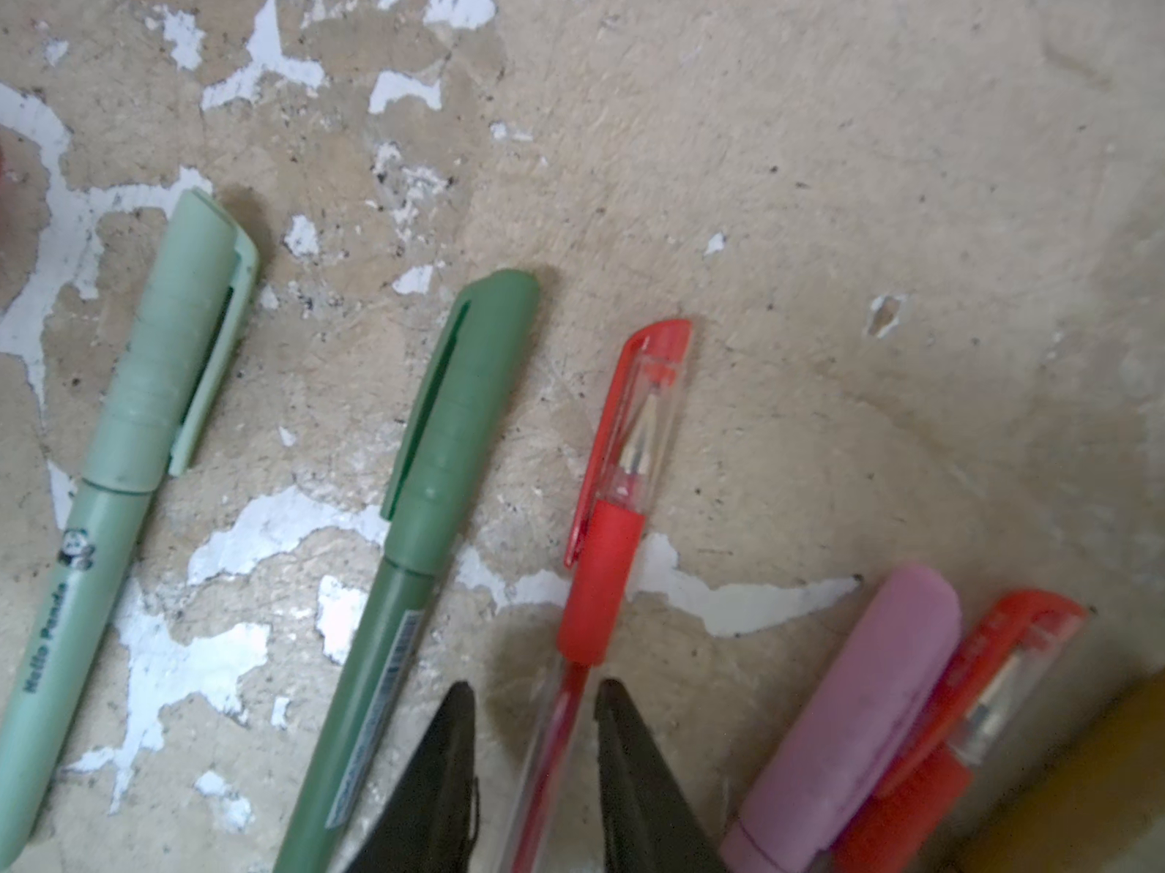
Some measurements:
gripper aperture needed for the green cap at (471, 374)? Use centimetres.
About 1.7 centimetres, judging by the image.
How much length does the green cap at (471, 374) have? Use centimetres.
I'd guess 5.7 centimetres.
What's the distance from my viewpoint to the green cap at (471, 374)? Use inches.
Approximately 3.7 inches.
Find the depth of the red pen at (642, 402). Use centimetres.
About 9.9 centimetres.
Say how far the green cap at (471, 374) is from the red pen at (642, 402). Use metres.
Somewhere around 0.034 metres.
